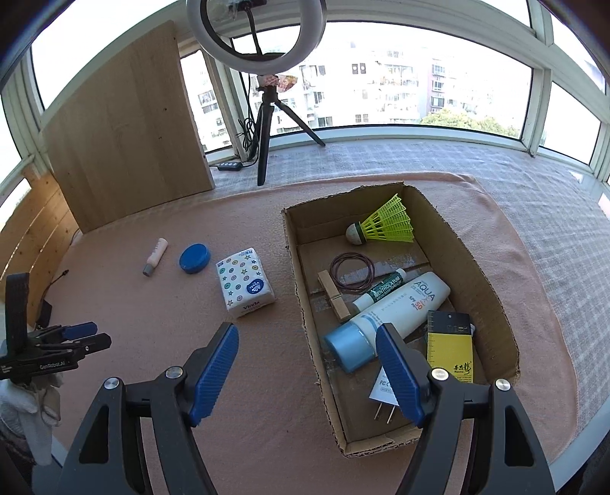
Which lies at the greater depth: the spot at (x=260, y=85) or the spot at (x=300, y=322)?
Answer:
the spot at (x=260, y=85)
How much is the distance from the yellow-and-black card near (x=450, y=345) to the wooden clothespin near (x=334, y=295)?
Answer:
roughly 13.0 centimeters
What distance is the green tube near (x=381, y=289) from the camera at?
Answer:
roughly 24.0 centimeters
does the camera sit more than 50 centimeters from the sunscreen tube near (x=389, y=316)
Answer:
nope
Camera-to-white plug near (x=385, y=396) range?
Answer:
roughly 16.1 centimeters
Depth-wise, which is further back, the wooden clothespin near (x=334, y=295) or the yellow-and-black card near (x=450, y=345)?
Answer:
the wooden clothespin
